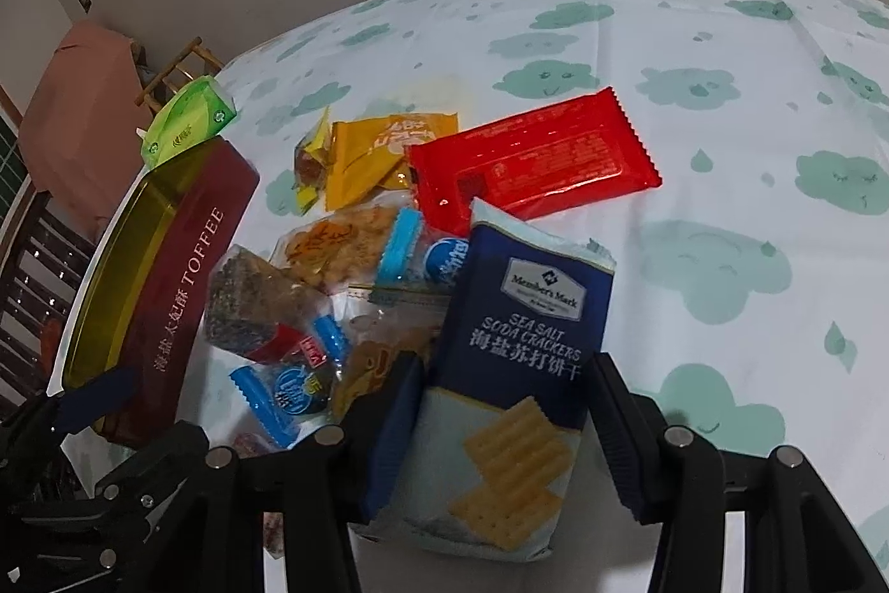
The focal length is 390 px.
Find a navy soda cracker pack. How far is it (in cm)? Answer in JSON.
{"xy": [501, 421], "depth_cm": 10.6}
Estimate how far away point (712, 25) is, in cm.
23.5
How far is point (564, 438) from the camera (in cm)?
10.8
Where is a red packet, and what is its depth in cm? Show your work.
Location: (571, 153)
Opposite edges: (416, 192), (637, 135)
Apparent size = √((637 − 416)² + (192 − 135)²) = 228 px
True size ≈ 10.8 cm
Distance = focal length × true size ÷ apparent size = 390 × 10.8 ÷ 228 = 18.5 cm
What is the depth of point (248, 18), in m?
1.130
